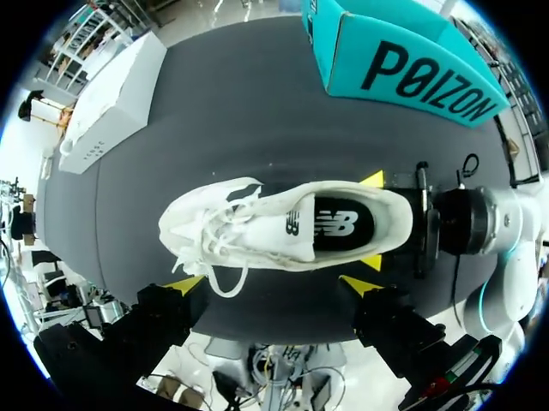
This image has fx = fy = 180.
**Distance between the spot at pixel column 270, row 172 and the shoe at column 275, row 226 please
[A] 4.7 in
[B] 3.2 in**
A

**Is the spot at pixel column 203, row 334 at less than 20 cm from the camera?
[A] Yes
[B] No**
B

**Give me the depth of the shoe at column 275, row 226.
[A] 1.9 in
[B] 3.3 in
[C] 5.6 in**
C

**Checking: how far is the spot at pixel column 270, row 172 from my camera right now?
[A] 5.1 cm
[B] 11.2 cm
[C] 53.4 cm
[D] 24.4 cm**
D

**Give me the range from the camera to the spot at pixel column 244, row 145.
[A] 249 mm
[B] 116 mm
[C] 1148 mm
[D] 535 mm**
A

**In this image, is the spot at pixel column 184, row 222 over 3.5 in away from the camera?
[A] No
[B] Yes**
B

